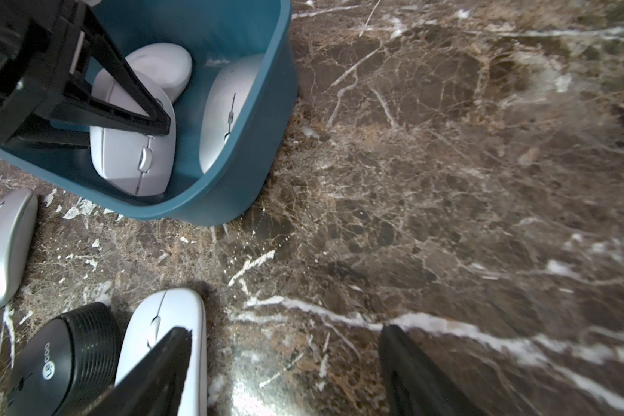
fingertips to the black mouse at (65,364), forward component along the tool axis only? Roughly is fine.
3 cm
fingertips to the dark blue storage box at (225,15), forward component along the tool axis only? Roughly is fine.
17 cm
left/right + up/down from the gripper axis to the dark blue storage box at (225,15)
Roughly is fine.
left 5 cm; up 12 cm
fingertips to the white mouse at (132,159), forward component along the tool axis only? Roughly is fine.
11 cm
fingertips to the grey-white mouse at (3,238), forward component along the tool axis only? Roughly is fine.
12 cm
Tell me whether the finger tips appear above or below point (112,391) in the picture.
above
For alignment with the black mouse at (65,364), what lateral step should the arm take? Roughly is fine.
left 13 cm
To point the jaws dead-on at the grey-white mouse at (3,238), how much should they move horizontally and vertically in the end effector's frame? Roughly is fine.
left 25 cm; down 4 cm
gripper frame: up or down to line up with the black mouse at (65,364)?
down
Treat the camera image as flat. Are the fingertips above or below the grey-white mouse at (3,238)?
below
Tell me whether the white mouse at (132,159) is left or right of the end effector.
left
